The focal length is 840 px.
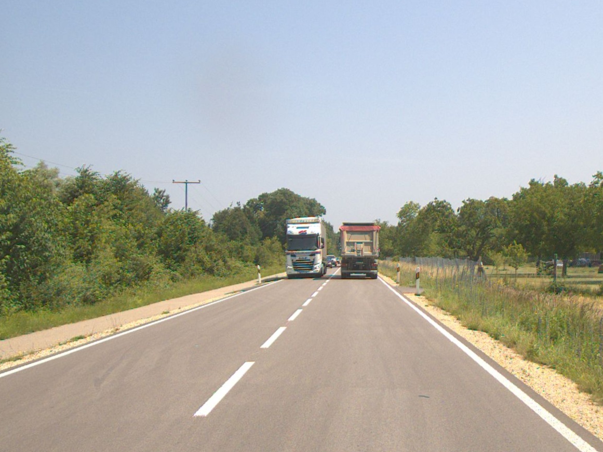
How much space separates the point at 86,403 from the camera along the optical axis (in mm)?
9185

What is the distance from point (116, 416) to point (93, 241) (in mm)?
23712

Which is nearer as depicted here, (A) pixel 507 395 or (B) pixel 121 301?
(A) pixel 507 395

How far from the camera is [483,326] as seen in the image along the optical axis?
18.9 meters

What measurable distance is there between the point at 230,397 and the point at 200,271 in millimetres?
44970

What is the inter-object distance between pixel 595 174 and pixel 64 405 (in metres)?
60.6

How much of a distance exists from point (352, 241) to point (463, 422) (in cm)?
4673

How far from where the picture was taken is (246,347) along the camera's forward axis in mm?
14172

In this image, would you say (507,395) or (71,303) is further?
(71,303)

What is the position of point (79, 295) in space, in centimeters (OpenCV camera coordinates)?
(-763, 228, 2966)

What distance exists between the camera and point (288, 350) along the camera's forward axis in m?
13.7

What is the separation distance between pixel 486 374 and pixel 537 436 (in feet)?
12.0

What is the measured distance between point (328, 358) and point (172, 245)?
36.1 metres

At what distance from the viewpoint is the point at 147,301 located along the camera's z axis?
113 ft

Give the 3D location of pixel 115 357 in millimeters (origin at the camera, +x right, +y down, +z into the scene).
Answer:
(-2964, 2007, 13643)

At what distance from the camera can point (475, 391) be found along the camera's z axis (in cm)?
949

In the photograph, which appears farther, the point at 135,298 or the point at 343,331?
the point at 135,298

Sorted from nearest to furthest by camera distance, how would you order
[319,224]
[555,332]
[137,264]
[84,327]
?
[555,332]
[84,327]
[137,264]
[319,224]

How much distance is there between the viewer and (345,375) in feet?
35.5

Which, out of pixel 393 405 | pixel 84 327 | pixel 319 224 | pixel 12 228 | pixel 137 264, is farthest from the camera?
pixel 319 224

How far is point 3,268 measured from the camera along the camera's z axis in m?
23.4

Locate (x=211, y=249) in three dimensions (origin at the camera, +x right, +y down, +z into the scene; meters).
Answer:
(-6.15, 1.53, 58.29)

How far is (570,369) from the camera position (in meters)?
11.8
